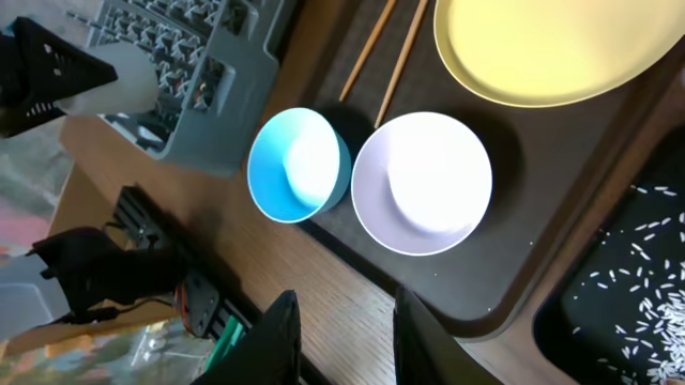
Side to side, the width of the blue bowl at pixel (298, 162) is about 116 millimeters.
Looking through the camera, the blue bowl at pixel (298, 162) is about 408 millimeters away.
